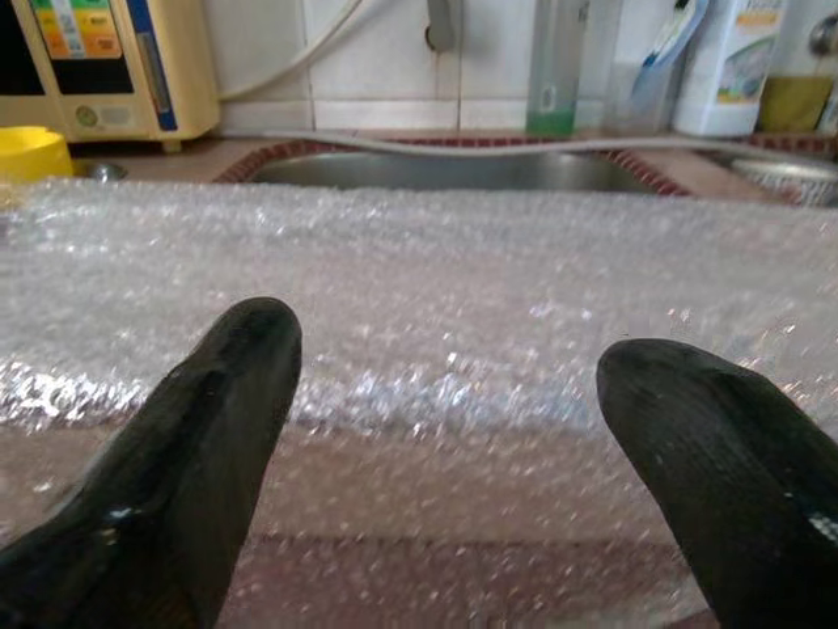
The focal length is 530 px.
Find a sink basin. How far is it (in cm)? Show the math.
Location: (551, 171)
Endpoints: (260, 167), (630, 174)
Span in pixels = sqrt((630 - 260)^2 + (174 - 167)^2) = 370 px
Actual span ≈ 39.8 cm
Distance from the camera = focal length * actual span / span in pixels = 530 * 39.8 / 370 = 57.0 cm
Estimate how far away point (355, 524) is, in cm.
21.6
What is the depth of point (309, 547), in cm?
22.7
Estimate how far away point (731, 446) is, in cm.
6.6
